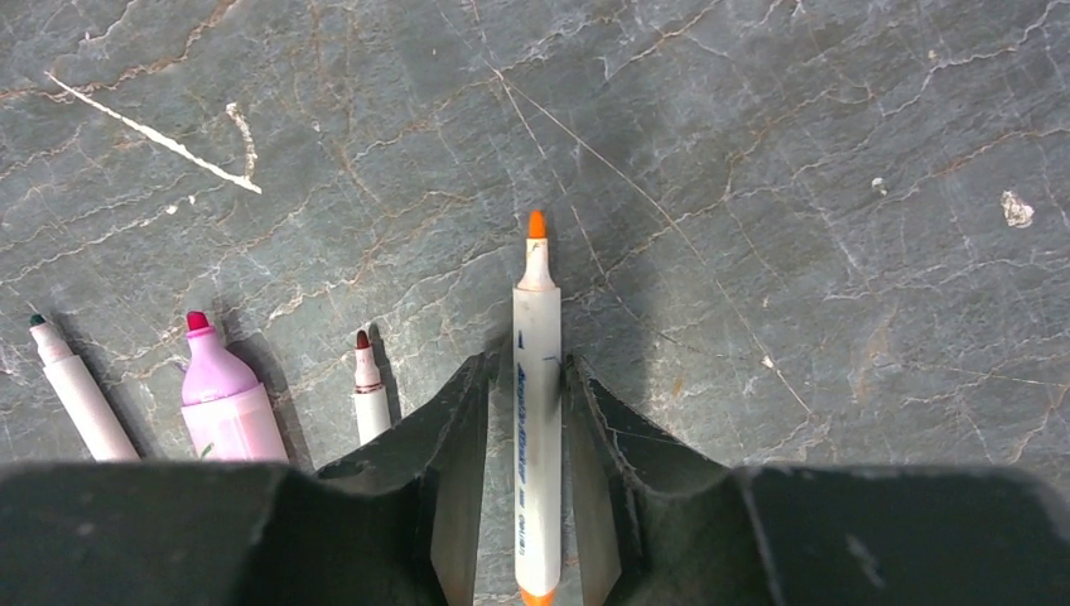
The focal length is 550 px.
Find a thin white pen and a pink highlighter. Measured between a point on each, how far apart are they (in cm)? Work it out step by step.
Thin white pen: at (536, 293), depth: about 14.2 cm
Pink highlighter: at (229, 415), depth: about 15.0 cm
Offset across the image: about 9.1 cm
Depth offset = 15.0 - 14.2 = 0.8 cm
Total distance = sqrt(offset across the image^2 + depth offset^2) = sqrt(9.1^2 + 0.8^2) = 9.1 cm
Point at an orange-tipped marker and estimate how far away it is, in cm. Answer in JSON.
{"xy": [536, 224], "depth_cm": 14.5}
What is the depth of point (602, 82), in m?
0.14
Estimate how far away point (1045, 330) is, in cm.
14.0
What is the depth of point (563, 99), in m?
0.14
